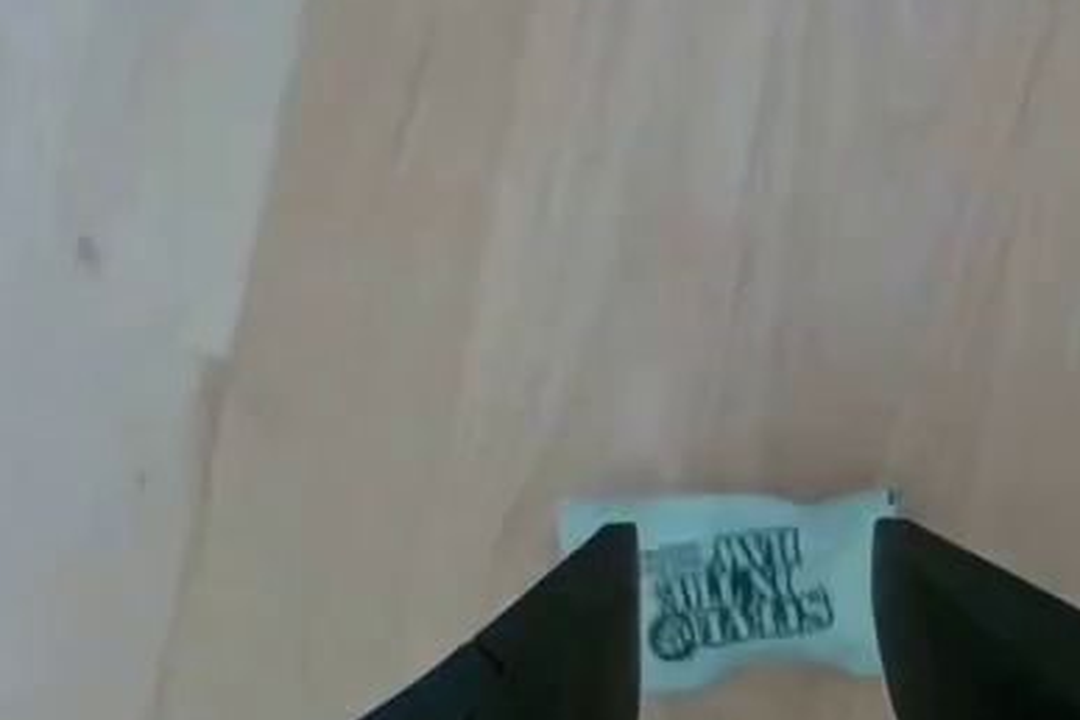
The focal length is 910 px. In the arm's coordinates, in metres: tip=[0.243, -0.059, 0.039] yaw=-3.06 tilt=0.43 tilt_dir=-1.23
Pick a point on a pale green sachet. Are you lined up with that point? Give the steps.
Pale green sachet: at (754, 562)
Spot straight below the gripper: (758, 518)
Offset right in the image ≈ -0.001 m
Offset up in the image ≈ -0.007 m
Image right, in the arm's axes = (cos(yaw), sin(yaw)) = (cos(-3.06), sin(-3.06)) = (-0.997, -0.082)
Image up, in the arm's axes = (-sin(yaw), cos(yaw)) = (0.082, -0.997)
Move = offset right × image right + offset up × image up = -0.001 × (-0.997, -0.082) + (-0.007) × (0.082, -0.997) = (0.000, 0.007) m
Target = tip + move = (0.243, -0.059) + (0.000, 0.007) = (0.243, -0.052) m
Length of the move = √(0.000² + 0.007²) = 0.007 m
Lined up (within 0.02 m)? 0.007 < 0.02, so yes
